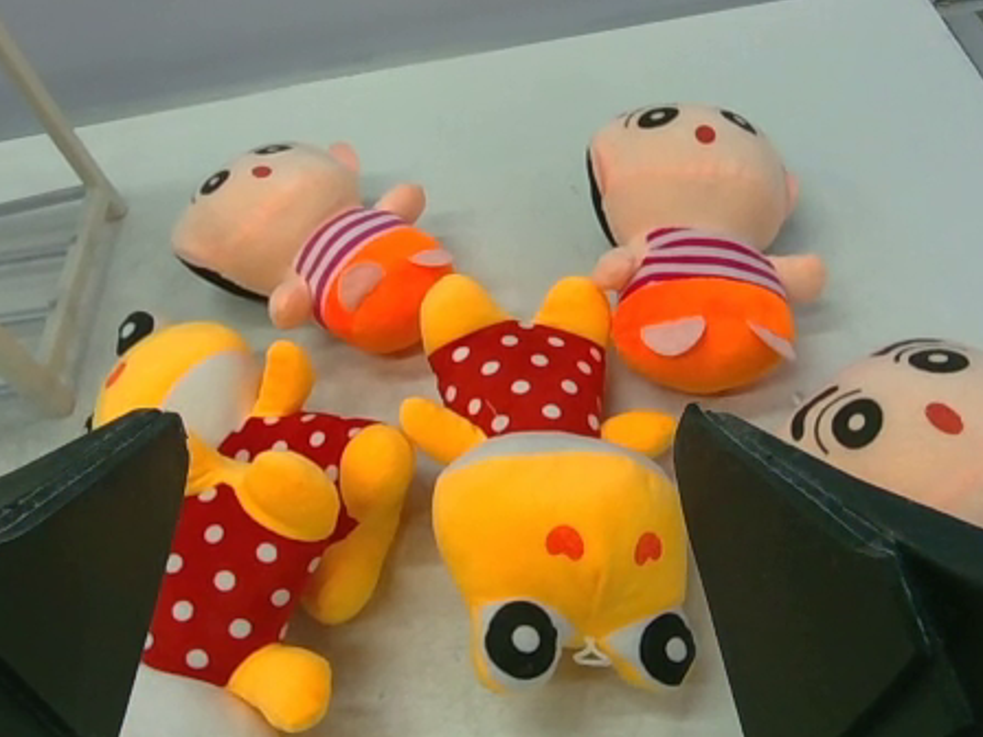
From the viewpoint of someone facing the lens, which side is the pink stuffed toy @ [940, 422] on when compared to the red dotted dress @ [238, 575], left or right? left
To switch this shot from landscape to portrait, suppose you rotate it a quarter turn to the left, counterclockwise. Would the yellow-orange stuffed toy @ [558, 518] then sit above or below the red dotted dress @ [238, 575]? above
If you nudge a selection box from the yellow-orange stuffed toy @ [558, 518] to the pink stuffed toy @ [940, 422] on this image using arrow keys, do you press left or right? right
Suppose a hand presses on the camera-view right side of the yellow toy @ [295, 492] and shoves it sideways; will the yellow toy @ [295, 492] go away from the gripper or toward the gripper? away from the gripper
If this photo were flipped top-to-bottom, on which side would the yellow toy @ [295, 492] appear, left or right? left
